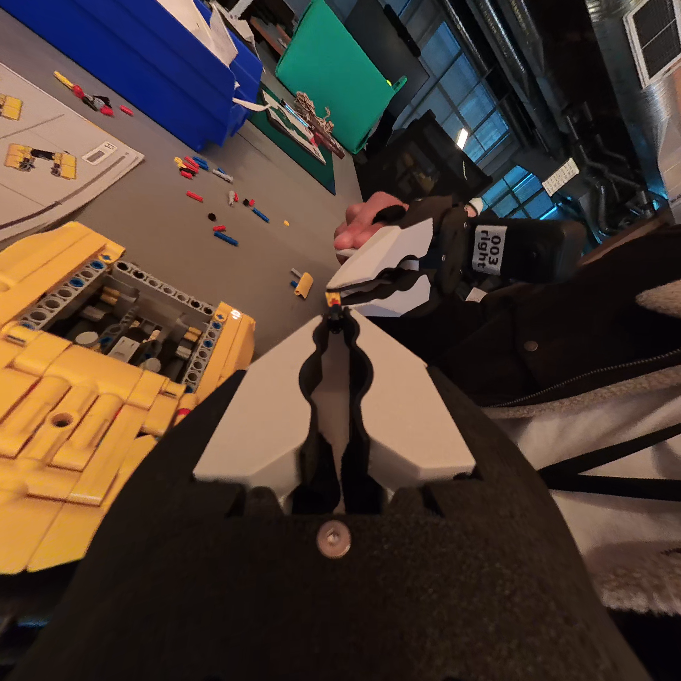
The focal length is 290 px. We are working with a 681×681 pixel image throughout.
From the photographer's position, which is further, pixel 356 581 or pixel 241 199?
pixel 241 199

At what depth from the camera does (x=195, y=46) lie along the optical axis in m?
0.290

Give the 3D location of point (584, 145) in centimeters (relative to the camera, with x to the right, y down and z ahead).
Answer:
(386.1, -308.1, 451.7)

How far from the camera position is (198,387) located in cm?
14.3

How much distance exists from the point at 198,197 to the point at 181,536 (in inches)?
13.43

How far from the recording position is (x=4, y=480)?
2.89 inches

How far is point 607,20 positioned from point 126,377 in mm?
4365

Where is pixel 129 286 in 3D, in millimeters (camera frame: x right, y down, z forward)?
(-120, -31, 162)

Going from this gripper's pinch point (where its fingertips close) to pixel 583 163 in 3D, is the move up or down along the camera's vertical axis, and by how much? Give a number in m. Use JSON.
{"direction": "up", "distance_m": 2.927}

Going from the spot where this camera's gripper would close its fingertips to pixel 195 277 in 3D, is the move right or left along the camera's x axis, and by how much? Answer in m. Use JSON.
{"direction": "left", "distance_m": 0.125}

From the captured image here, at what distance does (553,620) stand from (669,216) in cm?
551.0

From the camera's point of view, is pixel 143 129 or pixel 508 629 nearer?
pixel 508 629

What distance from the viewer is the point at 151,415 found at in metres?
0.104

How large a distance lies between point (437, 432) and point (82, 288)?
0.167m

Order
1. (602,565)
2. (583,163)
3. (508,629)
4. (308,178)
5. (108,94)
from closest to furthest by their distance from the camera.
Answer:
(508,629), (602,565), (108,94), (308,178), (583,163)

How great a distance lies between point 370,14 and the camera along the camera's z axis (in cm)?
471.2

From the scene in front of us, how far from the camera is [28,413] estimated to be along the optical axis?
0.273 feet

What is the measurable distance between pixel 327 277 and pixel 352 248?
0.208 m

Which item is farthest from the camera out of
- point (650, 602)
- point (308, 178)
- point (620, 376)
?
point (308, 178)

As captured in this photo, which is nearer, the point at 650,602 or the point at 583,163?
the point at 650,602

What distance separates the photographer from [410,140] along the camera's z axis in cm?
120.7

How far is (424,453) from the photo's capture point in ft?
0.225

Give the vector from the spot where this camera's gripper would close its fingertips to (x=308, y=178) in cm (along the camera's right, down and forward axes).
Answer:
(-6.9, -33.9, 46.9)

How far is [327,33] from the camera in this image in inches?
38.28

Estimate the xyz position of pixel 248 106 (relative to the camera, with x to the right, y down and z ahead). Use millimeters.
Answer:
(-140, -355, 434)

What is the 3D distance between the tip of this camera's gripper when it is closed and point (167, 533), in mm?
116
